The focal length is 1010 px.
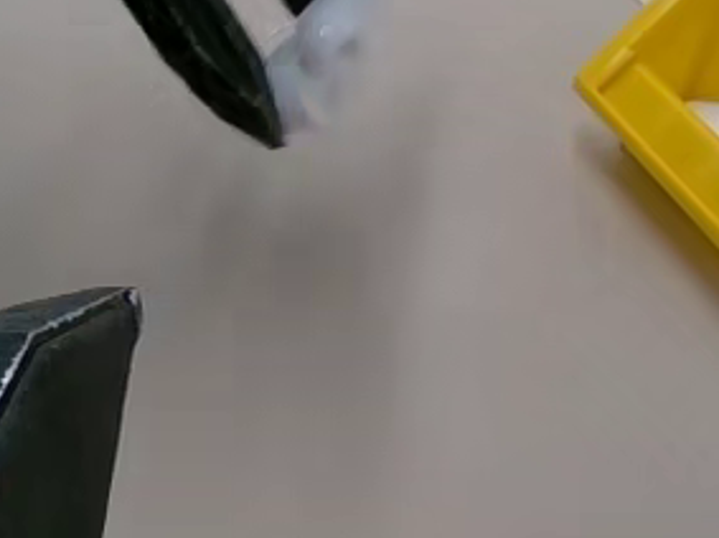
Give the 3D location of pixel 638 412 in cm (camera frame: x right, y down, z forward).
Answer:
(8.7, 4.5, 31.2)

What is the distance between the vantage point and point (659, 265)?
364 mm

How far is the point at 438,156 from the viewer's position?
40.2 centimetres

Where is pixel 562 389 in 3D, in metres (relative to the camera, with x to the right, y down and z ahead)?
(0.064, 0.038, 0.317)

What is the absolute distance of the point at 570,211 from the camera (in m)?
0.383

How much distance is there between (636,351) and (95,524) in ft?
0.888

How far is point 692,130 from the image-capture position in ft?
1.204

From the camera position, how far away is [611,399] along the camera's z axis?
31.5cm

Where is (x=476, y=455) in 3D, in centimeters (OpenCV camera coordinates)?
(3.5, 5.5, 29.6)

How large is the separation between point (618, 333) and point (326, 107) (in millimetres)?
124

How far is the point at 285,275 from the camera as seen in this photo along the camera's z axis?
342 mm

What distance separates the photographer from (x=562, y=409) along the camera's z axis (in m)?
0.311

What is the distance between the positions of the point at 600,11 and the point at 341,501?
327mm

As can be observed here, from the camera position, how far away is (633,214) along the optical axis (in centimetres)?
38.5

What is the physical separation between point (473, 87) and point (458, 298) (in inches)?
5.32

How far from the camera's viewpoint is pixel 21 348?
0.075 meters

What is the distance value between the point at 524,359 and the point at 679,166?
102 millimetres

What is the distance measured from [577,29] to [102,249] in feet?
0.881
